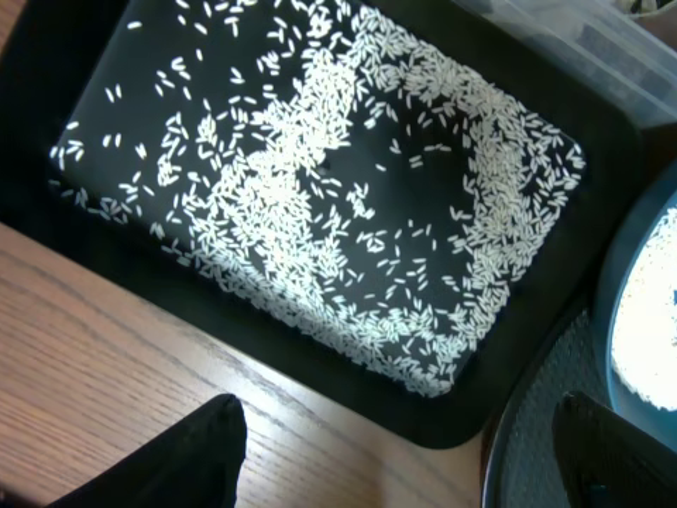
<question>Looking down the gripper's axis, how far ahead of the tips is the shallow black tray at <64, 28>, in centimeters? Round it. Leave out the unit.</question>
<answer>16</answer>
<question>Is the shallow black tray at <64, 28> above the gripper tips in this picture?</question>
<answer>yes</answer>
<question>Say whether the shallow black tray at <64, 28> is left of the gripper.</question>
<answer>yes</answer>
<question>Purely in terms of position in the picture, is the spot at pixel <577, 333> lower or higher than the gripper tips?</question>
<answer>higher</answer>
